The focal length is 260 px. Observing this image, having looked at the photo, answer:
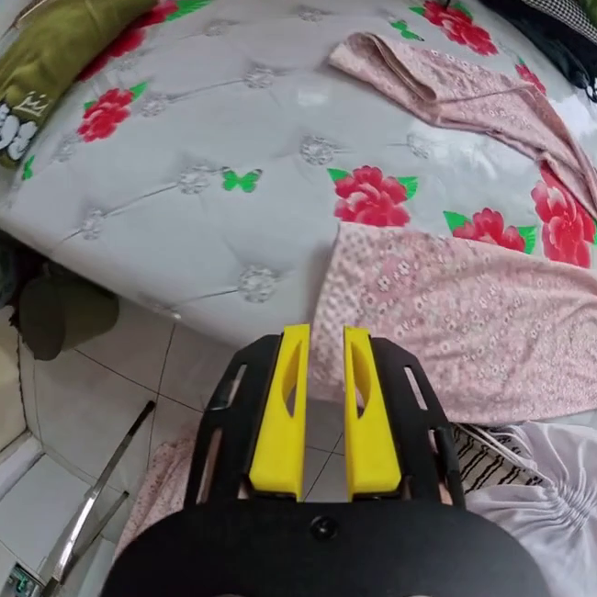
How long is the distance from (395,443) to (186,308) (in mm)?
231

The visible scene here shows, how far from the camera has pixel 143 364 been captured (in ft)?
3.46

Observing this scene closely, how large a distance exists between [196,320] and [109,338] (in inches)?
44.31

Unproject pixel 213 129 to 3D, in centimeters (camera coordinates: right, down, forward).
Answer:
(-9.1, -17.5, 23.3)

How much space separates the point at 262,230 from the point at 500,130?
0.35 m

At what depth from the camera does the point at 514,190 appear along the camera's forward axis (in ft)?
0.83

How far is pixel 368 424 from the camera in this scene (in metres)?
0.07

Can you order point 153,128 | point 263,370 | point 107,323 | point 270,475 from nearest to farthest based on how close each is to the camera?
point 270,475, point 263,370, point 153,128, point 107,323

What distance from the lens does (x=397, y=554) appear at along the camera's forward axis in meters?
0.03

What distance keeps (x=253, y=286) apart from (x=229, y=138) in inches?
6.07

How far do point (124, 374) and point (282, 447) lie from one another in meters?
1.32

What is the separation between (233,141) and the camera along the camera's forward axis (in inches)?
9.26

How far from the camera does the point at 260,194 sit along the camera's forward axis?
239mm

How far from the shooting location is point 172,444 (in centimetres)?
103.2

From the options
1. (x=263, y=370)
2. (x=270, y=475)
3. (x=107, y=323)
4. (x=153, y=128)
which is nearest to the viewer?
(x=270, y=475)

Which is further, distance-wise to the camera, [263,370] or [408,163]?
[408,163]

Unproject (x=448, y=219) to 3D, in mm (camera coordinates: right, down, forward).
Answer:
(164, -93, 252)

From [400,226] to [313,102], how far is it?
16.6 cm

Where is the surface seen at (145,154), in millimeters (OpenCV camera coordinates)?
(-164, -153, 228)

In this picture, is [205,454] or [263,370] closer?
[205,454]

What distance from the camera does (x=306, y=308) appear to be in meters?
0.24

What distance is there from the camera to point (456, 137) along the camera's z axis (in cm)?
24.7
